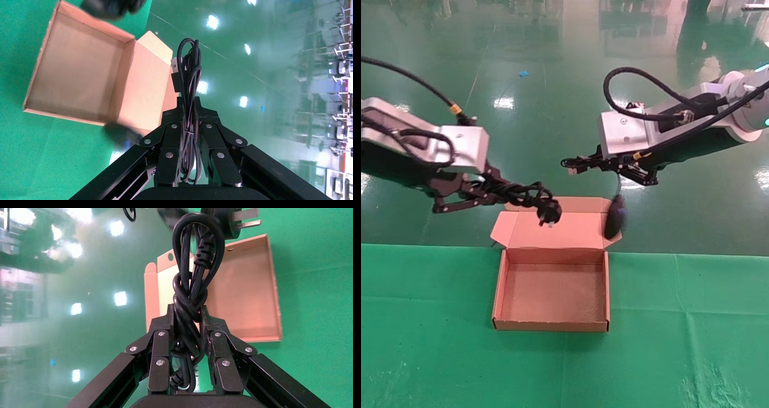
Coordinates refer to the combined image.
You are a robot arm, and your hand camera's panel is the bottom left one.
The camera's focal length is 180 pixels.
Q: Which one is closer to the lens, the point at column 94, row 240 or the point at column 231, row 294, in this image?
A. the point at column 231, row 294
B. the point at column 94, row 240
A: A
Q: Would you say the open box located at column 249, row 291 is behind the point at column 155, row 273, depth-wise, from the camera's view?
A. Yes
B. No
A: B
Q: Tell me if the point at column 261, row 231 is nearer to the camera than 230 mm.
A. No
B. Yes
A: A
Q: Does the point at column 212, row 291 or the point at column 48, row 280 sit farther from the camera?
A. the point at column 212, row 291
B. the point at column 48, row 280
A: B
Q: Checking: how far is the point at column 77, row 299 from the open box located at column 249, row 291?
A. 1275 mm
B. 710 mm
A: B
